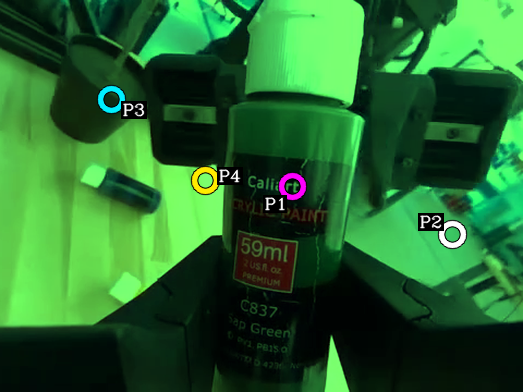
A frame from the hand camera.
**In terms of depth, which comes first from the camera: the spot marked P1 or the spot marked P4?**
the spot marked P1

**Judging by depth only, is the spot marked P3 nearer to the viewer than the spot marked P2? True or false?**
true

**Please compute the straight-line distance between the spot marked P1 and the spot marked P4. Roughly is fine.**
around 56 cm

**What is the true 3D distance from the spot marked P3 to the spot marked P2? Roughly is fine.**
around 465 cm

